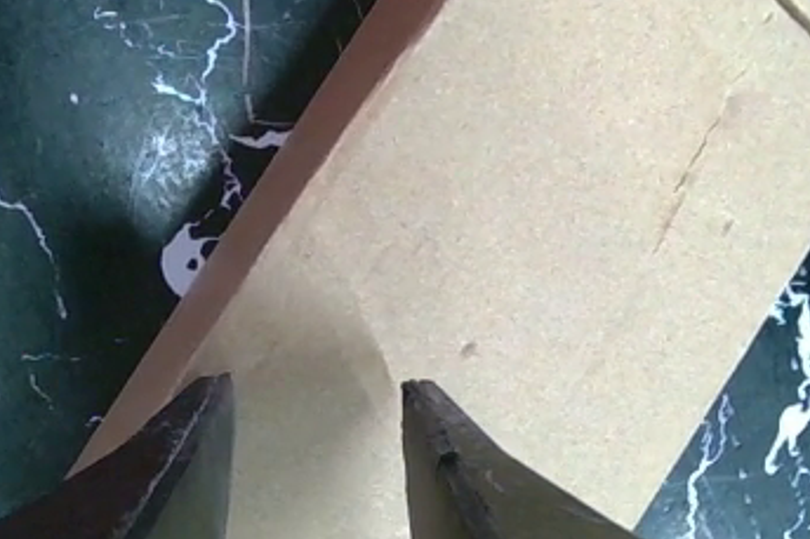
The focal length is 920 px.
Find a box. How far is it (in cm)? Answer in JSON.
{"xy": [561, 175], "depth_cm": 16.3}
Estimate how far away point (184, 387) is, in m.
0.150
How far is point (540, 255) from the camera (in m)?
0.164
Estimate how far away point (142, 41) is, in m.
0.187
